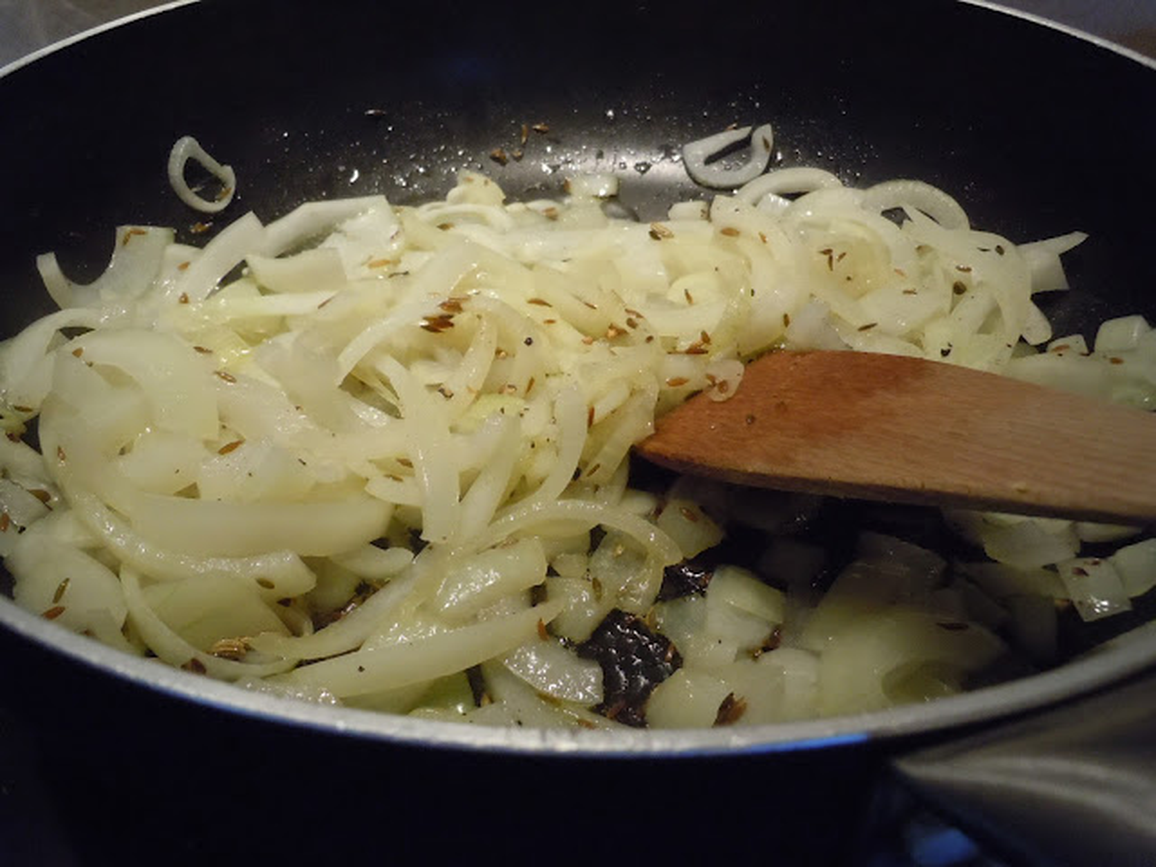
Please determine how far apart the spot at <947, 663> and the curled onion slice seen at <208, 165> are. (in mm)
roughly 232 mm
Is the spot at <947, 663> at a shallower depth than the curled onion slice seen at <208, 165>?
yes
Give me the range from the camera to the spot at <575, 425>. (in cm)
roughly 26.7 cm
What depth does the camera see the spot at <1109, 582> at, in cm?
roughly 26.4 cm
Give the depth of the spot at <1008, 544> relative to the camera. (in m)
roughly 0.269 m
